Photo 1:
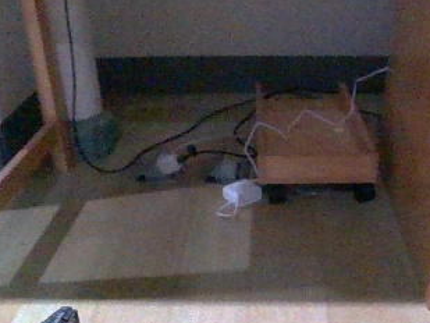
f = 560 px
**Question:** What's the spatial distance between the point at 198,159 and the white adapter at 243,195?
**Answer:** approx 22.9 cm

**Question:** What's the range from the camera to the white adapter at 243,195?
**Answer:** Around 120.3 cm.

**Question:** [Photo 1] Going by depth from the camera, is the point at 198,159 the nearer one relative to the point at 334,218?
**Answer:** no

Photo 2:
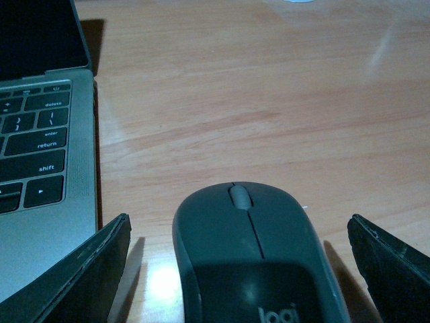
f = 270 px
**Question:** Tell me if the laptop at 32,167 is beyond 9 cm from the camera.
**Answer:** yes

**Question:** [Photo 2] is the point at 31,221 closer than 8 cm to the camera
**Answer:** no

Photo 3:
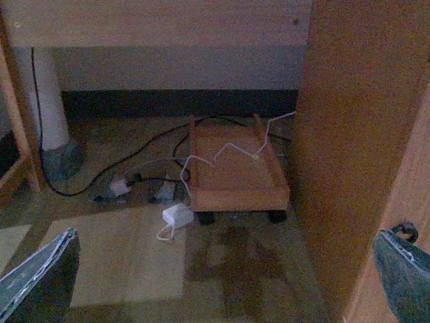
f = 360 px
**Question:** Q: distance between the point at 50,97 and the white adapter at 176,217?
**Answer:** It's about 51.2 cm.

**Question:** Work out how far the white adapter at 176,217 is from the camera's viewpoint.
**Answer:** The camera is 92.5 cm from the white adapter at 176,217.

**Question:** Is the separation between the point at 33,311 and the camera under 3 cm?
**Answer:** no

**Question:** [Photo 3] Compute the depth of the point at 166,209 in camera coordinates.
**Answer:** Around 94.6 cm.

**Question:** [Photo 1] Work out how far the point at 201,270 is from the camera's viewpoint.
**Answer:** Close to 100.0 cm.

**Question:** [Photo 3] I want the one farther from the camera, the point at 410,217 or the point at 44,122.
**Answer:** The point at 44,122 is farther.

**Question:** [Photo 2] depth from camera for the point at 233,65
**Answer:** 25.2 cm.

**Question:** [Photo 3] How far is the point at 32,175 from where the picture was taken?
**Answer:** Roughly 105.0 cm.

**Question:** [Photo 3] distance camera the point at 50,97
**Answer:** Roughly 102.3 cm.

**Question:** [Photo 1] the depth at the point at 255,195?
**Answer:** Depth: 121.1 cm.

